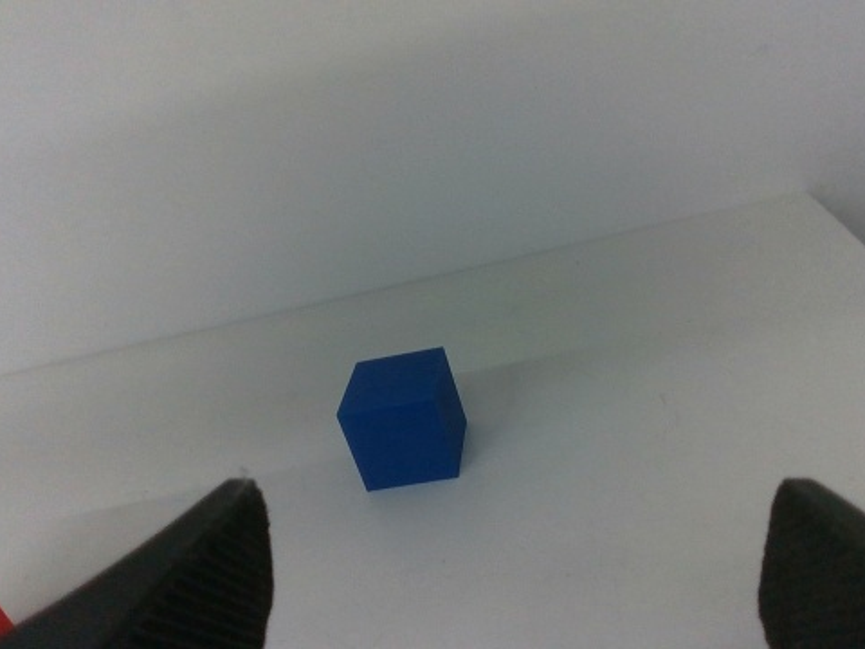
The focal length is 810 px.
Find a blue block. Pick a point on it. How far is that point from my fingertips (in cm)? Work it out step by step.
Where the fingertips would meet: at (519, 540), depth ~ 11.9 cm
Blue block: at (399, 411), depth ~ 39.7 cm
Forward = object depth - fingertip depth = 39.7 - 11.9 = 27.8 cm
Right of the fingertips ~ -4.3 cm
Down from the fingertips ~ 1.2 cm
Straight-line distance = sqrt(forward**2 + right**2 + down**2) = sqrt(27.8**2 + (-4.3)**2 + 1.2**2) = 28.2 cm
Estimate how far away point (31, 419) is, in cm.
59.6
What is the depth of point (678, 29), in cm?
56.6
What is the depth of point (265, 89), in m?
0.589
